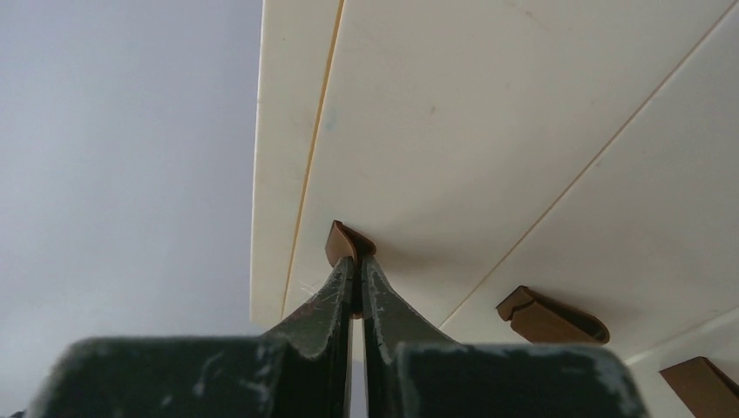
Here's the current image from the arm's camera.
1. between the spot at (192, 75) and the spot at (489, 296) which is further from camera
spot at (192, 75)
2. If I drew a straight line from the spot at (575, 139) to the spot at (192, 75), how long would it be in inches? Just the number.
20.3
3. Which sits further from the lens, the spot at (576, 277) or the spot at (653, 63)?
spot at (576, 277)
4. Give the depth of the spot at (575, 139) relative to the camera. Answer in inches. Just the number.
3.8
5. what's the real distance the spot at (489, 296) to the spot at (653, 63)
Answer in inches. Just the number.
3.9
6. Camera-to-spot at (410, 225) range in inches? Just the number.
5.4
